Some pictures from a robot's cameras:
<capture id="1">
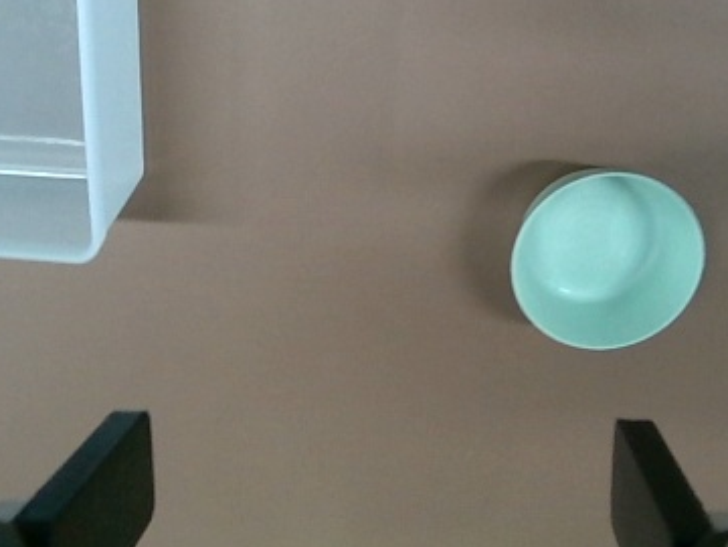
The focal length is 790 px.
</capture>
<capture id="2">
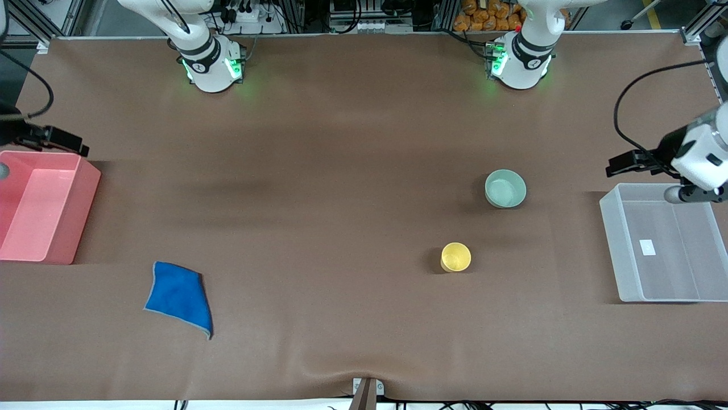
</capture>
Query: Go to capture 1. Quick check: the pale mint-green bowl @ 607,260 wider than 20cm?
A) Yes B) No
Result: B
